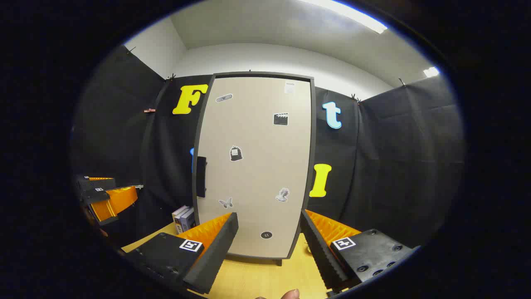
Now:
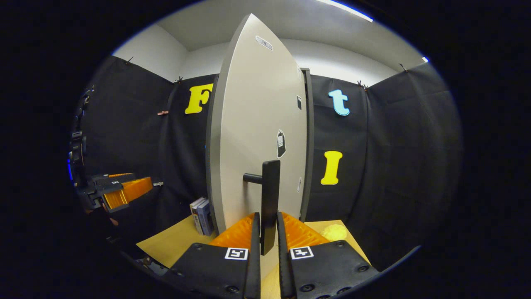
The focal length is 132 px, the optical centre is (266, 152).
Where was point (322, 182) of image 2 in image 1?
[311, 194]
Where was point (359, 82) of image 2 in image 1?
[353, 95]
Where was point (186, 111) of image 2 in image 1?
[173, 111]
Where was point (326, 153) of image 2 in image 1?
[315, 166]
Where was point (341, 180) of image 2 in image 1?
[328, 192]
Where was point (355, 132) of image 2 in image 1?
[345, 145]
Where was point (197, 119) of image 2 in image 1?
[184, 120]
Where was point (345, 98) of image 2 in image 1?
[338, 111]
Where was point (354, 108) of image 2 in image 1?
[345, 122]
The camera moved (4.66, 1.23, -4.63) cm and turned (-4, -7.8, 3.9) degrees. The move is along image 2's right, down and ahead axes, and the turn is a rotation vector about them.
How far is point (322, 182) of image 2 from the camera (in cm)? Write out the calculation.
Same point in image 1: (311, 194)
Lens distortion: too large to triangulate
Depth: about 103.4 cm
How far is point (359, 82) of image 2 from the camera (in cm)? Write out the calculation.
Same point in image 1: (353, 95)
Lens distortion: too large to triangulate
Depth: about 94.8 cm
